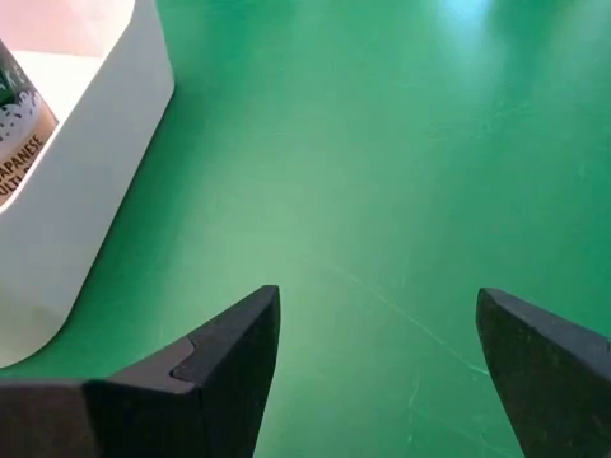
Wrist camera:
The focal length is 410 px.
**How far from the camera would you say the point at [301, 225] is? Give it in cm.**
Looks like 19.1cm.

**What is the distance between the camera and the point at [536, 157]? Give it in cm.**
Roughly 20.9cm.

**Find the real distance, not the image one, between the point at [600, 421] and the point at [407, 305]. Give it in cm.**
Approximately 11.0cm.

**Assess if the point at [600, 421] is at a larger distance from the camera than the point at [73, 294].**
No.

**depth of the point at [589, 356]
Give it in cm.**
Estimated at 6.4cm.

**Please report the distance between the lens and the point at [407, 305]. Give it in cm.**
Looks like 16.9cm.

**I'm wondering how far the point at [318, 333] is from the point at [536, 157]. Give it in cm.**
Roughly 14.7cm in a straight line.

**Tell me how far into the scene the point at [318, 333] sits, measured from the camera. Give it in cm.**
Its depth is about 16.4cm.

